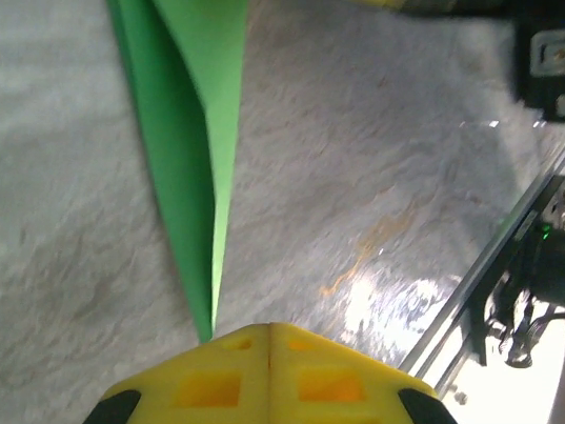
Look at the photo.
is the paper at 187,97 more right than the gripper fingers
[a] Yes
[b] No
b
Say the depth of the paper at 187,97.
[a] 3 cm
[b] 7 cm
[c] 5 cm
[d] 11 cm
d
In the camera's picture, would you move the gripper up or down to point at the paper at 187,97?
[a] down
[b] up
b
